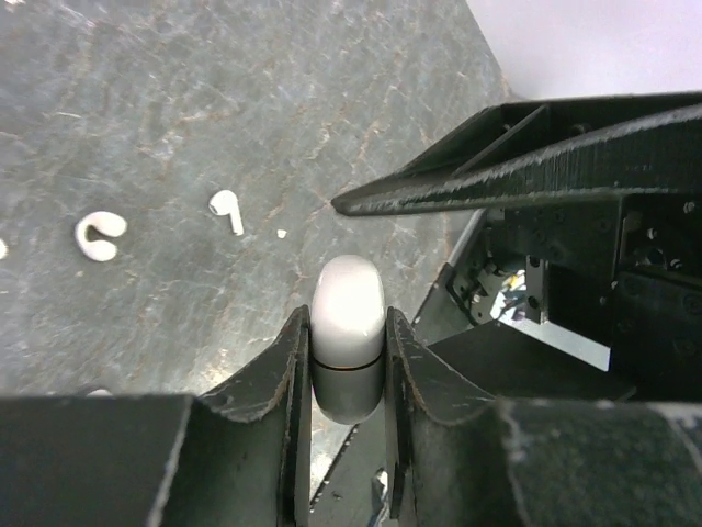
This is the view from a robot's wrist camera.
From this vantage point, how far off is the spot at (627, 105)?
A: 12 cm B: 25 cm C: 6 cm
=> A
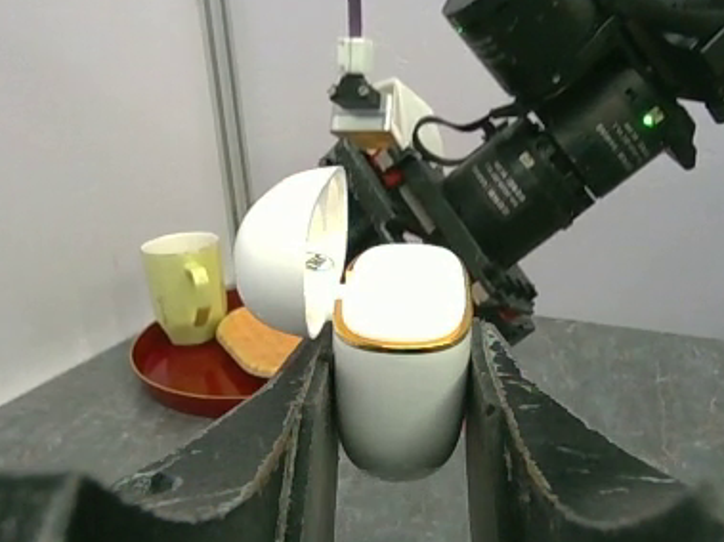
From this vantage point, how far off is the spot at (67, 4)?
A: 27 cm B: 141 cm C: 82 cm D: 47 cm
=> C
